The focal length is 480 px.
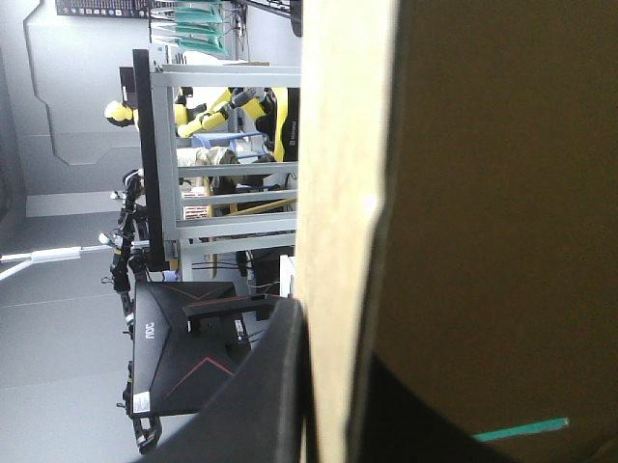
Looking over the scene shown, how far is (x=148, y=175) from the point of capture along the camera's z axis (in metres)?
1.513

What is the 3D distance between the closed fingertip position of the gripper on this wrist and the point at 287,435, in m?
0.056

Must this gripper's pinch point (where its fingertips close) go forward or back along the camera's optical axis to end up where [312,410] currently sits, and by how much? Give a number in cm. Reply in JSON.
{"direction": "back", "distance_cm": 2.6}

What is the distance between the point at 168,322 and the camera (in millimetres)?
2413

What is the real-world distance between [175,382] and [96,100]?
126.21 inches

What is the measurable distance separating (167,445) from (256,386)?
1.9cm

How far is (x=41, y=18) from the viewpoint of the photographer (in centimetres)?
397.5

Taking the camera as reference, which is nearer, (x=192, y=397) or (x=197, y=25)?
(x=192, y=397)

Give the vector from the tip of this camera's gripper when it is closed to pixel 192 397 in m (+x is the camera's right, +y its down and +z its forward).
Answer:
(-0.432, 0.698, 1.719)

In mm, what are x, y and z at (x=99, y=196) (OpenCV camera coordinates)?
(-1994, -112, 4670)

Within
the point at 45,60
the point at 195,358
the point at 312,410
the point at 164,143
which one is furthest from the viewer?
the point at 45,60

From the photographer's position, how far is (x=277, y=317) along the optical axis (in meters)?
0.103

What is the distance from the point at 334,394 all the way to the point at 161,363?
2175mm

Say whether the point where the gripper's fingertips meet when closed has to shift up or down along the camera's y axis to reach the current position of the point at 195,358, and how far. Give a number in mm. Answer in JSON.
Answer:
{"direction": "down", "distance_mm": 635}

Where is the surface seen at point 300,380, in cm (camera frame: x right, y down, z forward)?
(-0.1, 3.3, 9.2)

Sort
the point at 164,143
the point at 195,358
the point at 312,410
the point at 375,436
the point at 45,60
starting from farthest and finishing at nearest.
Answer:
the point at 45,60, the point at 195,358, the point at 164,143, the point at 312,410, the point at 375,436

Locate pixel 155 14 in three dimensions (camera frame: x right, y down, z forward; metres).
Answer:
(-0.833, -1.080, 2.690)

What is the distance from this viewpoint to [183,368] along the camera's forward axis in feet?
6.666

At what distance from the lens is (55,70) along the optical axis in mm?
4147

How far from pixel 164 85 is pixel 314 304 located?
1430 mm

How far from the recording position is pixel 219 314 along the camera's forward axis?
97.12 inches

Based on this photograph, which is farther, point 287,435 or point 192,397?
point 192,397

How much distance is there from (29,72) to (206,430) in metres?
4.812

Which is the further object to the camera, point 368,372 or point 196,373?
point 196,373

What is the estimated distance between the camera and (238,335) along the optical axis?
236.1 centimetres

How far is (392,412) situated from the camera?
2.74 inches
